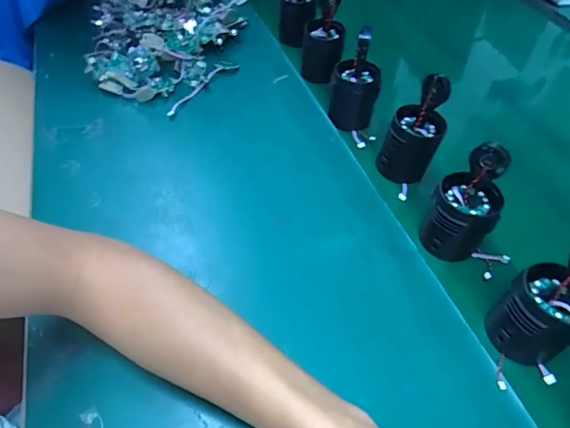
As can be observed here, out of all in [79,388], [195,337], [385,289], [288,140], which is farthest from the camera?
[288,140]

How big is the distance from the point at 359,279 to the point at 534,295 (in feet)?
0.435

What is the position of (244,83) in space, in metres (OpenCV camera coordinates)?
(-0.055, -0.178, 0.570)

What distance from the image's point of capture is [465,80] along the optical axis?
41.56 inches

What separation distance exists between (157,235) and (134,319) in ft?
0.449

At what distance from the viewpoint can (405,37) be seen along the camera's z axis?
112.4cm

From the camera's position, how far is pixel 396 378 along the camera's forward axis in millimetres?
348

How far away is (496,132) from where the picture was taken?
3.680ft

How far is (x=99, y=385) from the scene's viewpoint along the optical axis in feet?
1.013

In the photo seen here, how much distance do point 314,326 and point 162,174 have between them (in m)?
0.224

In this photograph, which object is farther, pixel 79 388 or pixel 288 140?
pixel 288 140

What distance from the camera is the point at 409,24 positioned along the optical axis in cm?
111.1

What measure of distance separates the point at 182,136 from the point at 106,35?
0.764ft

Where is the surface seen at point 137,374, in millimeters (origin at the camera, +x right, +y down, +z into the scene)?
(-114, 123, 316)

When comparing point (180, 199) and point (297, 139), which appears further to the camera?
point (297, 139)

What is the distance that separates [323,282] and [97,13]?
52.5 cm

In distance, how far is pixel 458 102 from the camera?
1.102m

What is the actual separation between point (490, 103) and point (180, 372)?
1.102m

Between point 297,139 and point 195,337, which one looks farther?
point 297,139

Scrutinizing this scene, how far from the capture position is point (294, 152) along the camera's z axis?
50.7 centimetres

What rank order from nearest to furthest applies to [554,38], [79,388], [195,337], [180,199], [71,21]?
[195,337] → [79,388] → [180,199] → [71,21] → [554,38]

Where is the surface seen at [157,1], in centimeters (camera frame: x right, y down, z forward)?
(-18.7, -31.0, 60.2)

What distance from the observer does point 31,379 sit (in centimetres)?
30.7
